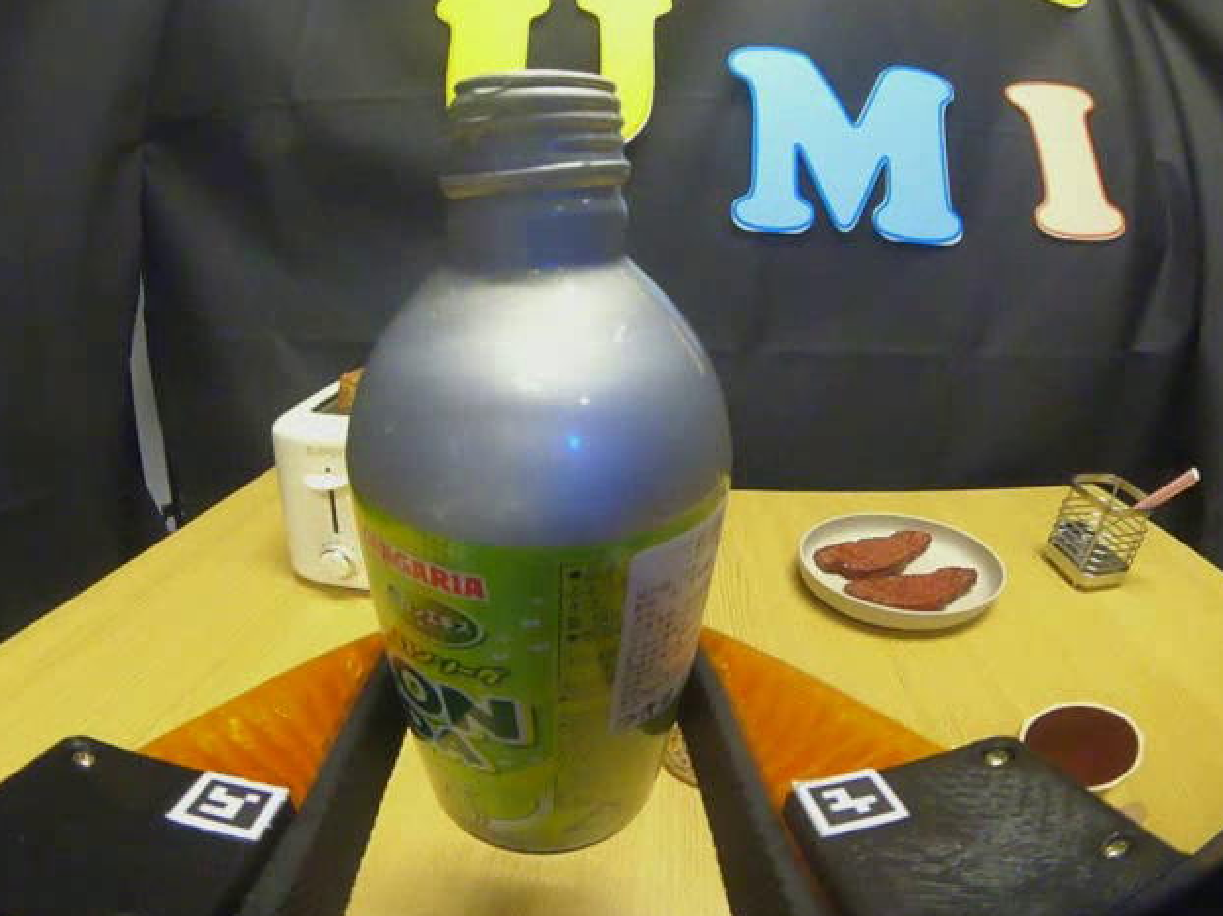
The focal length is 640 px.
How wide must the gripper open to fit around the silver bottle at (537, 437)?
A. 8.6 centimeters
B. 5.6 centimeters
B
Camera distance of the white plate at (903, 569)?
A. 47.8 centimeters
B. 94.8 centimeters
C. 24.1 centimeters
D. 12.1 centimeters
A
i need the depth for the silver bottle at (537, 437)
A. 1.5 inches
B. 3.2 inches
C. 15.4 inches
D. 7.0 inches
B
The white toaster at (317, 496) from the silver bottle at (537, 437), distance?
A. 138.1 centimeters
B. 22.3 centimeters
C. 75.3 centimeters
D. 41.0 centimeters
D
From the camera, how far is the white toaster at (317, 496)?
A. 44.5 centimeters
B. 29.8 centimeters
A
